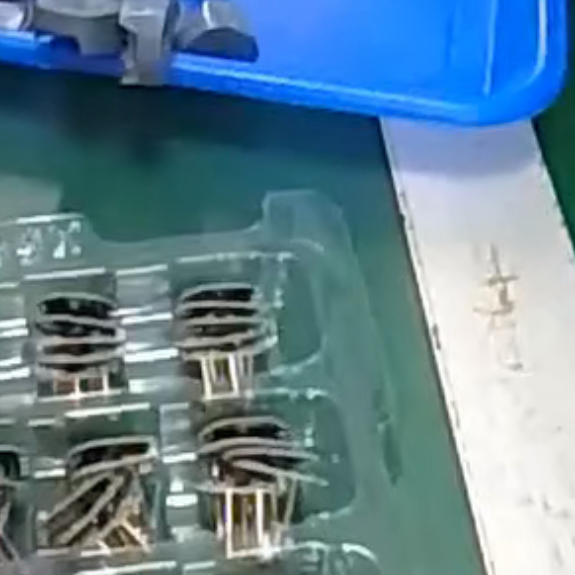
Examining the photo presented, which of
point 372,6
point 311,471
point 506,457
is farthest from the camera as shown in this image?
point 372,6

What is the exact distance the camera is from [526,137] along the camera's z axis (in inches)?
16.94

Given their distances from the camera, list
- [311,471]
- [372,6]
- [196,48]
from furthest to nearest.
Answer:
[372,6]
[196,48]
[311,471]

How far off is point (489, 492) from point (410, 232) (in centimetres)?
8.8

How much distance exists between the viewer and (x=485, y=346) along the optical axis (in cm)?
38.9

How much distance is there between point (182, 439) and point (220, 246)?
5.6cm

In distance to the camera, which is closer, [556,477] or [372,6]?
[556,477]

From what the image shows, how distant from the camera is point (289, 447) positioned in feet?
1.112

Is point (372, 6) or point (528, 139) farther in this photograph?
point (372, 6)

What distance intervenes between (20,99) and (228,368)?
14.1cm

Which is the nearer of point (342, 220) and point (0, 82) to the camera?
point (342, 220)

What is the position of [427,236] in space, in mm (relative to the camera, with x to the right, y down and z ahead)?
(43, -16, 409)

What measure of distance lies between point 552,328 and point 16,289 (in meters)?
0.157

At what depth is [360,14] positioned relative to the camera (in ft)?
1.552

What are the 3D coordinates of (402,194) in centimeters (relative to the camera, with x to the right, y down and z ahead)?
(3.6, -3.0, 41.6)

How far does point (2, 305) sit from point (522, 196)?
0.168m

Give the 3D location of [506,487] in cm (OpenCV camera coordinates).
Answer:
(5.9, 5.3, 36.3)

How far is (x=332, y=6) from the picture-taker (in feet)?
1.561

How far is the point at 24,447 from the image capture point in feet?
1.095

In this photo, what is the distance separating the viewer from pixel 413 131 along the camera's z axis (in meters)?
0.432

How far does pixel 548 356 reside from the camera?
388 mm

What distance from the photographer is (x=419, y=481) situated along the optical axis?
0.355m

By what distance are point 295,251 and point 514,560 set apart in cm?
9.9
